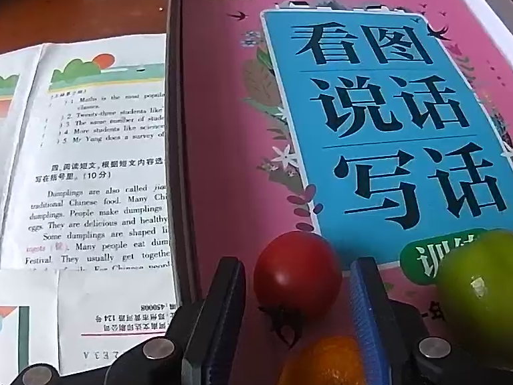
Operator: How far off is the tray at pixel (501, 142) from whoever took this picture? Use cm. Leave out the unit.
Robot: 20.8
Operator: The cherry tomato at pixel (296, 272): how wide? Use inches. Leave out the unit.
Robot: 1.2
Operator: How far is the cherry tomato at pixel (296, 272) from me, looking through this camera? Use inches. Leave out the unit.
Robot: 4.9
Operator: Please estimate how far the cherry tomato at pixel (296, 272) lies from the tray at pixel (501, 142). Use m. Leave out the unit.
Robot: 0.146
